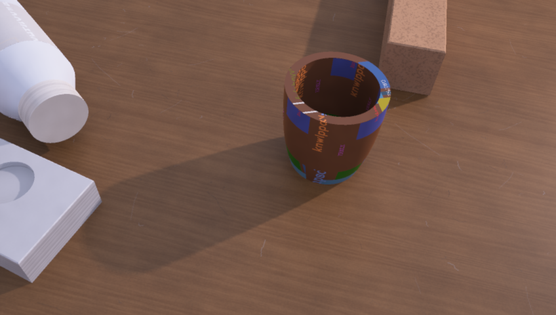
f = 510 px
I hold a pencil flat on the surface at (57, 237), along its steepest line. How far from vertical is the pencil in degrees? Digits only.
0

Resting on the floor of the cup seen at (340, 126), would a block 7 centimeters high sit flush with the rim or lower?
no

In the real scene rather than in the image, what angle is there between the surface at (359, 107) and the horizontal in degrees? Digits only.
85

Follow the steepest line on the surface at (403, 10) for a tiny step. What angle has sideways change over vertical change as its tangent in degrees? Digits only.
90

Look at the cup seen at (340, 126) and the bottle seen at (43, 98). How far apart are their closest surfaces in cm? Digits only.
10

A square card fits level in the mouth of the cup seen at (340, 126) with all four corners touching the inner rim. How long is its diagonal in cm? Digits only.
4

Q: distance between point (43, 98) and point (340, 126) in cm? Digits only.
14

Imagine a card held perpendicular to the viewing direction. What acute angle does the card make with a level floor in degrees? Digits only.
39

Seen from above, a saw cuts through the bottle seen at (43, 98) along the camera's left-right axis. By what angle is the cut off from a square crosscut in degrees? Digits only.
43

